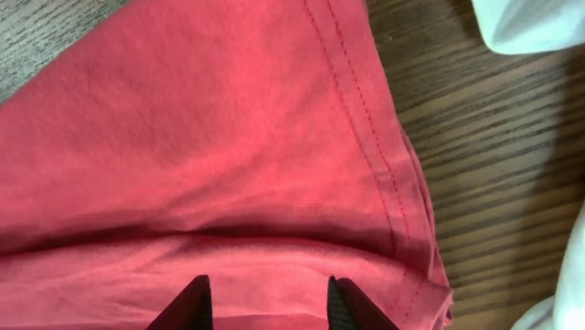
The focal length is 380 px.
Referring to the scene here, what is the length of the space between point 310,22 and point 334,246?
0.09 m

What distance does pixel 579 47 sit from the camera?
12.1 centimetres

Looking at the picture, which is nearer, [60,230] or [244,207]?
[244,207]

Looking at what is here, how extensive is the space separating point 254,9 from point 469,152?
9.2cm

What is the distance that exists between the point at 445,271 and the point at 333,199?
0.189 feet

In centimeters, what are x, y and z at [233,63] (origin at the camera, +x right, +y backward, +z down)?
(-2.1, -13.0, -3.6)

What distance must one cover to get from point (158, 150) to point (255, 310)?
0.09 meters

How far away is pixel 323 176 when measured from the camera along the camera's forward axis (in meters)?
0.14

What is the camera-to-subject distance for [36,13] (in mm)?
135

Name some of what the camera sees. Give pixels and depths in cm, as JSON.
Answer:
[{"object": "white cloth", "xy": [561, 18], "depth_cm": 10.7}]

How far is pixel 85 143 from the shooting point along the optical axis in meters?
0.15

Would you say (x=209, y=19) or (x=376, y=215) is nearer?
(x=209, y=19)

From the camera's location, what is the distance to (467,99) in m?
0.13

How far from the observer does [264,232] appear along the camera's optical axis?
0.540 ft

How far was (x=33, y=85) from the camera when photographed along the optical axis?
140mm

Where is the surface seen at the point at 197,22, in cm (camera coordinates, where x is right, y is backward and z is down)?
(-3.2, -12.4, -4.8)

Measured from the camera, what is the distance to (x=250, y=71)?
0.13 meters
